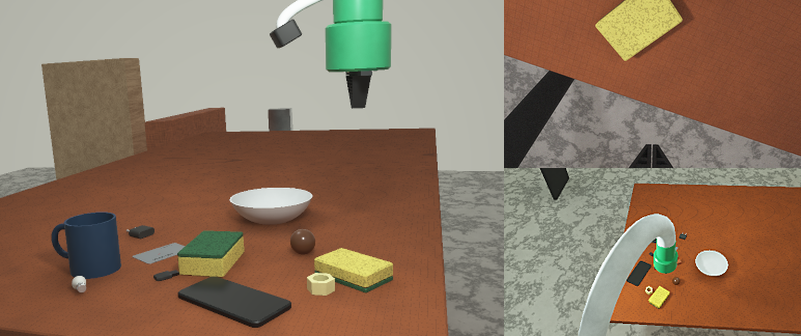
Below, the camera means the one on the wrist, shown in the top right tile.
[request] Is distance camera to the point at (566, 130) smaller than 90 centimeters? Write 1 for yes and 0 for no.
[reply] 0
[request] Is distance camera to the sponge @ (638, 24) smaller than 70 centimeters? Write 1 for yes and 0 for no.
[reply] 1
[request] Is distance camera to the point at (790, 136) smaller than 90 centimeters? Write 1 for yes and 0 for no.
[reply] 1
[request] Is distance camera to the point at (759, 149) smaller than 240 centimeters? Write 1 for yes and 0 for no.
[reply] 1
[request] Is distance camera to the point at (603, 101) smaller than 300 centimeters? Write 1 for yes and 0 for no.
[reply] 1
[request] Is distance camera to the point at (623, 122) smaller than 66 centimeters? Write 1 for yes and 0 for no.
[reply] 0
